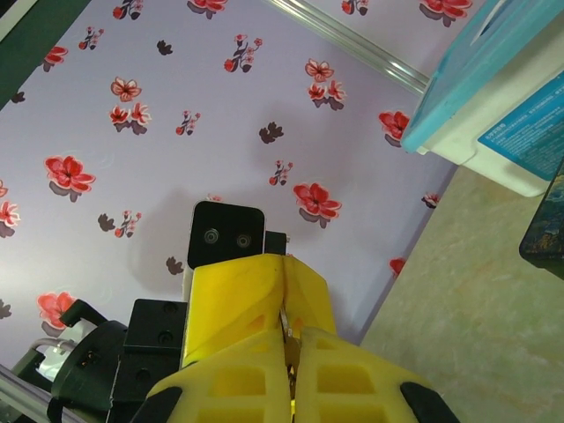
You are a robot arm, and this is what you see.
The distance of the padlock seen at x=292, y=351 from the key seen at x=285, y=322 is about 1.5 centimetres.
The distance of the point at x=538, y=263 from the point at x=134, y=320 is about 28.3 centimetres.
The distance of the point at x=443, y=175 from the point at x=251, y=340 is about 84.7 centimetres.
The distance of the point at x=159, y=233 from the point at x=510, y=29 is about 69.2 centimetres.
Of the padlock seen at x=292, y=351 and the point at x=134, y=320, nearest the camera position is the padlock seen at x=292, y=351.
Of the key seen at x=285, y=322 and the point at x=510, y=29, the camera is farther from the point at x=510, y=29.
